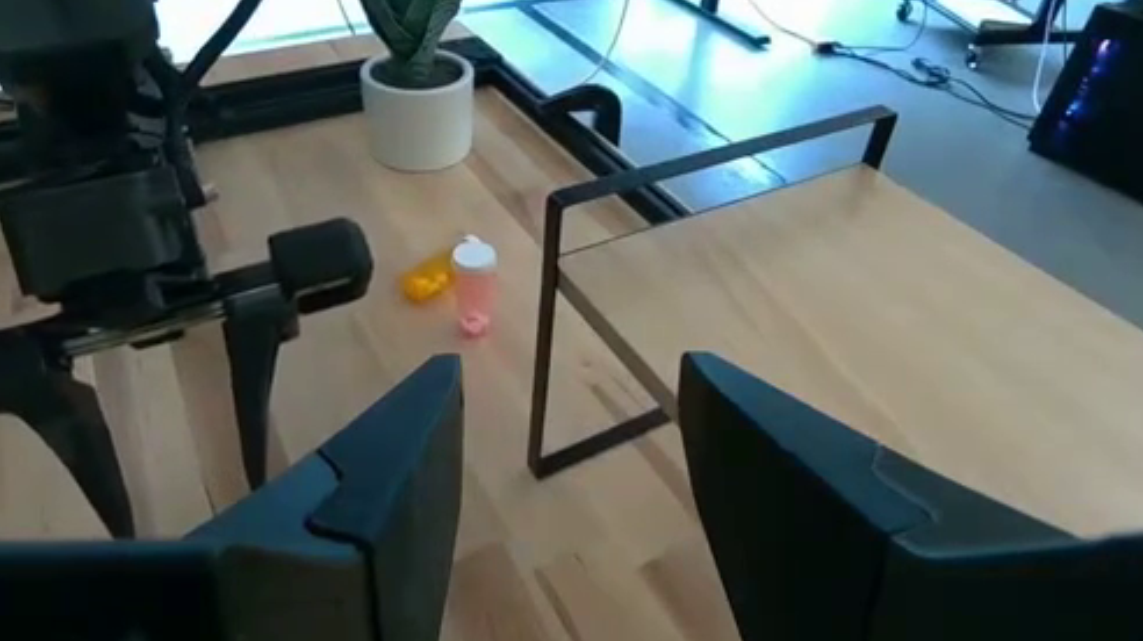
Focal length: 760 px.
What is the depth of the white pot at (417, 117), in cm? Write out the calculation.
True size ≈ 9.2 cm
Edge pixels: (366, 117), (472, 108)
Apparent size = √((472 − 366)² + (117 − 108)²) = 106 px
Distance = focal length × true size ÷ apparent size = 760 × 9.2 ÷ 106 = 66.0 cm
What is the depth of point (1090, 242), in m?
2.126
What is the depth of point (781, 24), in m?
3.273
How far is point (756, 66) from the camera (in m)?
2.973
